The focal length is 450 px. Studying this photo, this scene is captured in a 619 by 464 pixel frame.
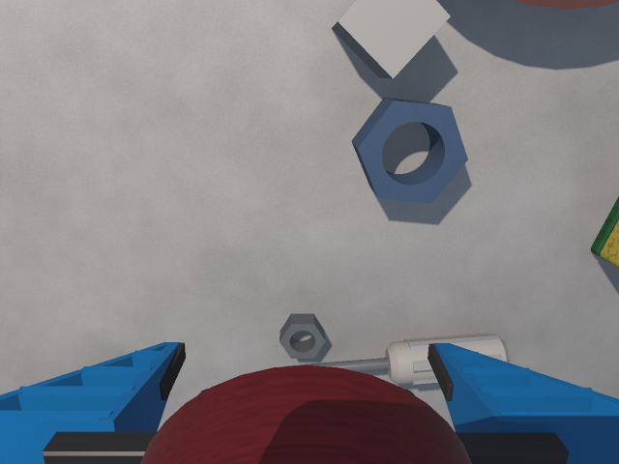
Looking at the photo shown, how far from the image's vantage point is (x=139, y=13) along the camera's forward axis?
0.17 metres

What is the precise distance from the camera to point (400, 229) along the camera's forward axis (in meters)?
0.21

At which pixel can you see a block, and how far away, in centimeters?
(389,31), 15.4 centimeters

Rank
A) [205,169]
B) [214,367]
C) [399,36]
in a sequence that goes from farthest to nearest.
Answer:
[214,367] → [205,169] → [399,36]

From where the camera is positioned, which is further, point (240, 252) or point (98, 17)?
point (240, 252)

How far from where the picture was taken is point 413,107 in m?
0.17

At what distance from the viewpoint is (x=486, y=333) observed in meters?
0.23

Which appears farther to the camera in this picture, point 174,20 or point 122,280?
point 122,280

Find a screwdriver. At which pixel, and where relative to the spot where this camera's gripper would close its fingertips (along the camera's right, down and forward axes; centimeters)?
[414, 361], offset (5.0, 2.5, 7.7)

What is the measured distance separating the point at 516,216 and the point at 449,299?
0.05 metres

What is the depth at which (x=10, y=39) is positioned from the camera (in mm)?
175

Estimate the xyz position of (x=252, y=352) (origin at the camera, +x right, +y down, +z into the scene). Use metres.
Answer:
(-0.029, 0.061, 0.228)

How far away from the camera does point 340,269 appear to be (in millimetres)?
214

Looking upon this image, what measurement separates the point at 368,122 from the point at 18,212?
158 millimetres

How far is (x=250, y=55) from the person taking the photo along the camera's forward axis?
0.18 metres

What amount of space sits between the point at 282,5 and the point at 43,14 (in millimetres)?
93

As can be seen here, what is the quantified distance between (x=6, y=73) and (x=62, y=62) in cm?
2.3

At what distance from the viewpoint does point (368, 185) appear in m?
0.20

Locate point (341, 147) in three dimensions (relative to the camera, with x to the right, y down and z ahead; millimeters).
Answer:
(14, -37, 194)

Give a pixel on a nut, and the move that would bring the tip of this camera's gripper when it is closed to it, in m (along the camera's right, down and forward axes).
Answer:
(302,345), offset (-0.003, 0.021, 0.089)
